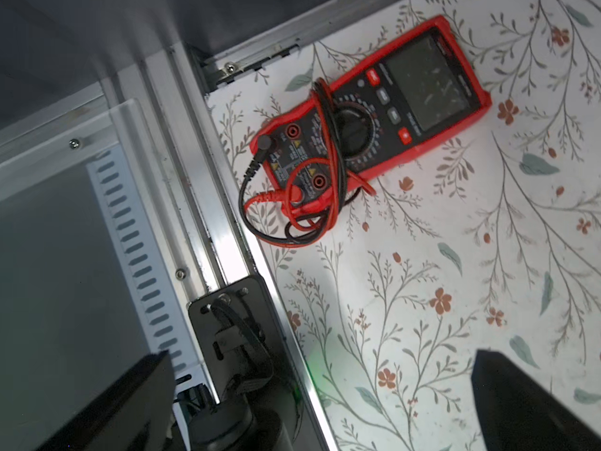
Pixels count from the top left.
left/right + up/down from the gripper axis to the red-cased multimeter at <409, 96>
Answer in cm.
right: 6.7cm, up: 3.7cm
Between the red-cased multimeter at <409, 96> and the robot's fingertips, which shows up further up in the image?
the red-cased multimeter at <409, 96>
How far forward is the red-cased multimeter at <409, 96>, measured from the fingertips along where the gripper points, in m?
0.176m
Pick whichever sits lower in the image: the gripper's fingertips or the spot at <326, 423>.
the spot at <326, 423>
